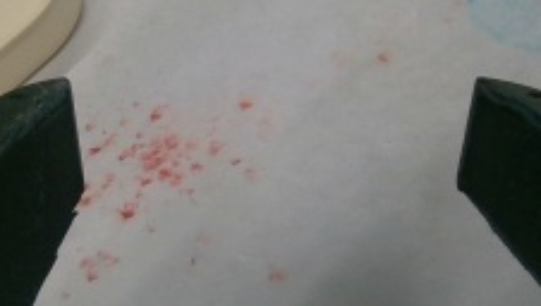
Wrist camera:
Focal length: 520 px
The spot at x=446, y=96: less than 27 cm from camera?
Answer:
Yep.
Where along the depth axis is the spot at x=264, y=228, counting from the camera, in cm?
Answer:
14.6 cm.
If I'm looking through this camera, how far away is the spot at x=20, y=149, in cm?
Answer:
7.9 cm.
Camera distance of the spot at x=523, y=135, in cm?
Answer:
8.6 cm.
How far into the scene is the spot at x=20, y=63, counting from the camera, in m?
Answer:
0.199 m.
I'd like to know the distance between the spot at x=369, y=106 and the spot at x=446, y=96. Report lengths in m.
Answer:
0.022 m.
